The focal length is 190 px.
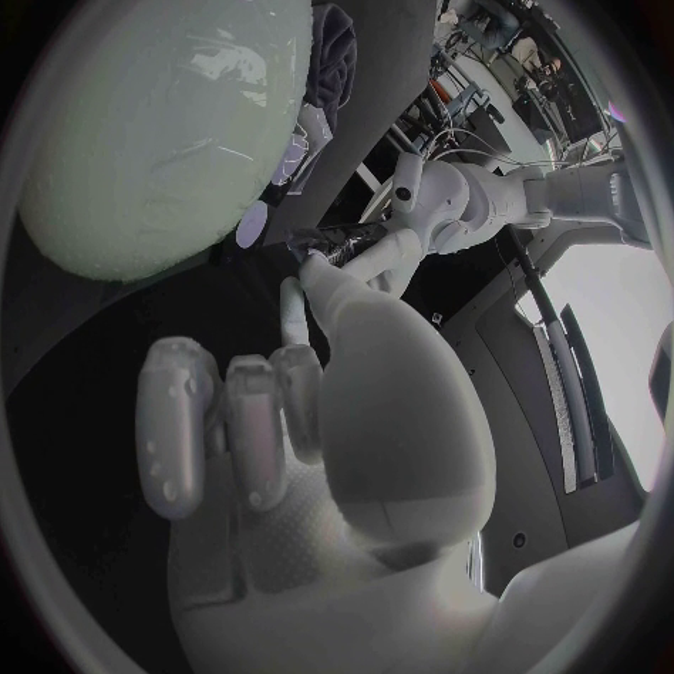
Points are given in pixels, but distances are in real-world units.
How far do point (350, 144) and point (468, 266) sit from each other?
264.3 cm

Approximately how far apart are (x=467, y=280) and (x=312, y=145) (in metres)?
2.840

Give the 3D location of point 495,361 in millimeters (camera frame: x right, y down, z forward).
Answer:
(1581, 198, 1523)

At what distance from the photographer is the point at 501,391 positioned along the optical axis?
130.1 centimetres

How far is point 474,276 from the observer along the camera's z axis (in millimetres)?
2275

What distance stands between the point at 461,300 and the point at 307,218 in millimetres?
2758

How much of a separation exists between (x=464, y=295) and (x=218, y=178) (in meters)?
3.090

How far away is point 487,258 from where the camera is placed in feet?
6.903

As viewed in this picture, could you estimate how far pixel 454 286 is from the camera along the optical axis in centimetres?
244.2

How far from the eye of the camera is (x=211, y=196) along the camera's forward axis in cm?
5.3

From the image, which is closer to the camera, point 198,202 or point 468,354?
point 198,202

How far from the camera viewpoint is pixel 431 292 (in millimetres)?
2603

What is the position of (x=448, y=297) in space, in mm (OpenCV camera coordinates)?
(1656, -462, 2539)

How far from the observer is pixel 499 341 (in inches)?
62.77

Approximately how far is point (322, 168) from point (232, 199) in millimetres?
420

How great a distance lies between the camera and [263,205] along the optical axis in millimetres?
305

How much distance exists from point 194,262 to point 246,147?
286 mm

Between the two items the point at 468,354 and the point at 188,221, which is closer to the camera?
the point at 188,221

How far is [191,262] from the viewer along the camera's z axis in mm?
241

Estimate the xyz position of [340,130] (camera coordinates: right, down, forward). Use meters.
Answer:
(0.010, -0.351, 0.314)
